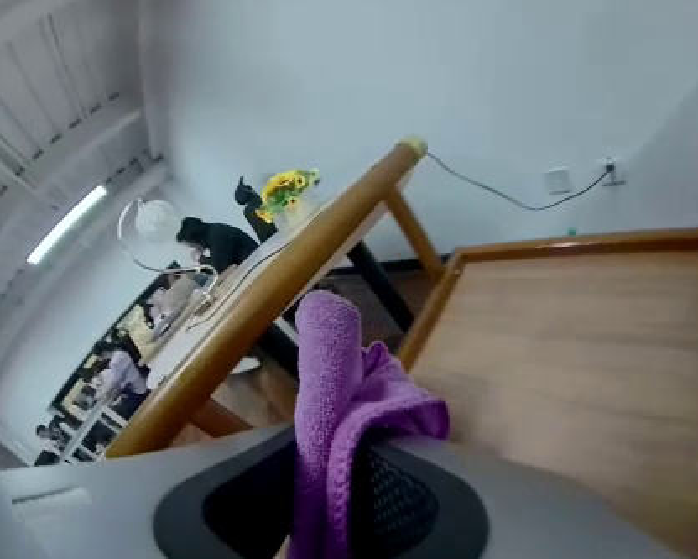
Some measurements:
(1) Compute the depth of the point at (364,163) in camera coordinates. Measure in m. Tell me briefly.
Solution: Looking through the camera, the point at (364,163) is about 1.192 m away.
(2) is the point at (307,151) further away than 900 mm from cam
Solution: yes
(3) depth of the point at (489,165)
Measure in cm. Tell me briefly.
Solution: The camera is separated from the point at (489,165) by 83.4 cm.
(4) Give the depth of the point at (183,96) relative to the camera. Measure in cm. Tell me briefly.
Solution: The point at (183,96) has a depth from the camera of 154.5 cm.
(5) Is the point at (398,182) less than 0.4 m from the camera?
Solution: yes
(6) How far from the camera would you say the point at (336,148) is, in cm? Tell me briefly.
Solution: The distance from the camera to the point at (336,148) is 122.6 cm.
